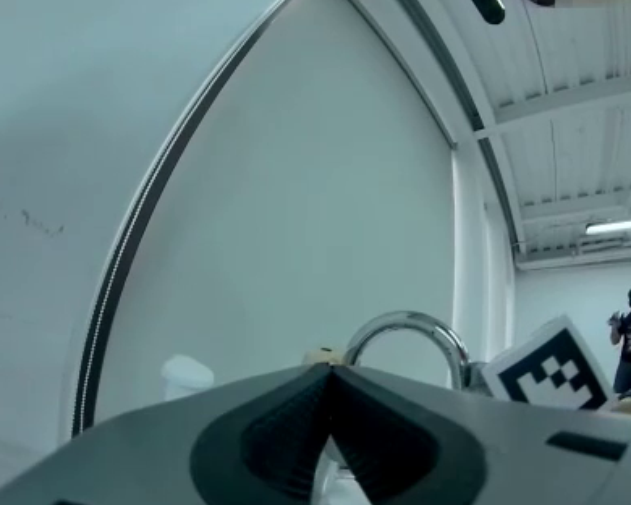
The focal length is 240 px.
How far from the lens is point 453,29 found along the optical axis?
94.9 cm

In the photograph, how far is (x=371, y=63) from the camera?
2.975ft

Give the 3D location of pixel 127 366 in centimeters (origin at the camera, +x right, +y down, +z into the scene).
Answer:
(-28.2, 17.1, 29.8)

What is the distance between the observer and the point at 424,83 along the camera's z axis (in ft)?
4.02

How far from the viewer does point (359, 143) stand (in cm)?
76.1

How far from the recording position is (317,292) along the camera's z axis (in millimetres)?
576

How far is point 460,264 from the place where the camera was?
4.487ft

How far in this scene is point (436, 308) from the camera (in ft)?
3.58

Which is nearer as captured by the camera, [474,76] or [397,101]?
[397,101]

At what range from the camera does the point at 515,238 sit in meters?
2.90

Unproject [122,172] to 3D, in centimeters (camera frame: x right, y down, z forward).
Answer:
(-28.9, -11.7, 30.2)

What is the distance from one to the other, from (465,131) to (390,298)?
1.49 m

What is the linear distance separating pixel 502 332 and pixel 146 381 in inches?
97.13

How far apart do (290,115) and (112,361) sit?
2.035 ft

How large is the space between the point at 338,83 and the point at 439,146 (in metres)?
1.03

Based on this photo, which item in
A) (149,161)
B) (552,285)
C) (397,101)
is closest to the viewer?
(149,161)

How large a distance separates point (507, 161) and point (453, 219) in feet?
3.38

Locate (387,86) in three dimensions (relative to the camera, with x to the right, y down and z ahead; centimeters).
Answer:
(33.3, -78.3, 98.4)

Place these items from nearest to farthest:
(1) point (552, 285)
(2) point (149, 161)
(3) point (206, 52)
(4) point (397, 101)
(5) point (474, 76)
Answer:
(2) point (149, 161)
(3) point (206, 52)
(4) point (397, 101)
(5) point (474, 76)
(1) point (552, 285)

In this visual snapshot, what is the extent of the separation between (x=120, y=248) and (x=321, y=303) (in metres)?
0.42

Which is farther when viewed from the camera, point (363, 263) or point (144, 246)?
point (363, 263)

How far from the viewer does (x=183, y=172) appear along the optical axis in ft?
1.26

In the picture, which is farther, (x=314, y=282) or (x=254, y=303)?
(x=314, y=282)
